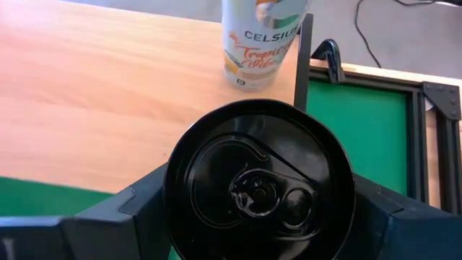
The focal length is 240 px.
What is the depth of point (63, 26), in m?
0.254
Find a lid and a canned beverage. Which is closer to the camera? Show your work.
Lid: pixel (258, 186), depth ≈ 7.7 cm
Canned beverage: pixel (260, 21), depth ≈ 13.6 cm
Comparison: 7.7 < 13.6
Closer to the camera: lid
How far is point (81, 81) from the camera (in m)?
0.242
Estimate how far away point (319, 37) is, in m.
1.429
